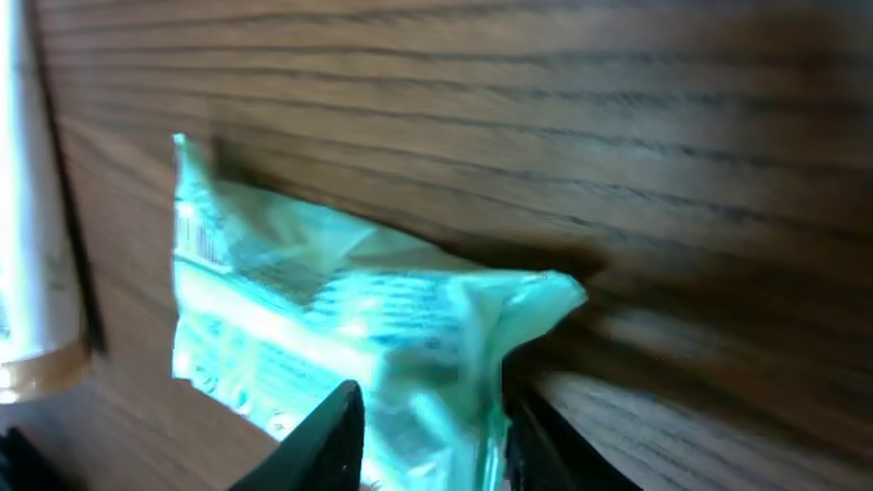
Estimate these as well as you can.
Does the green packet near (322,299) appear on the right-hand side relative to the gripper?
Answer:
no
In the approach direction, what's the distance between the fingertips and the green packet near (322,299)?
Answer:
~2.2 cm
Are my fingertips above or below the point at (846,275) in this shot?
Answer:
below
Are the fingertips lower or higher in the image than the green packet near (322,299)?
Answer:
lower
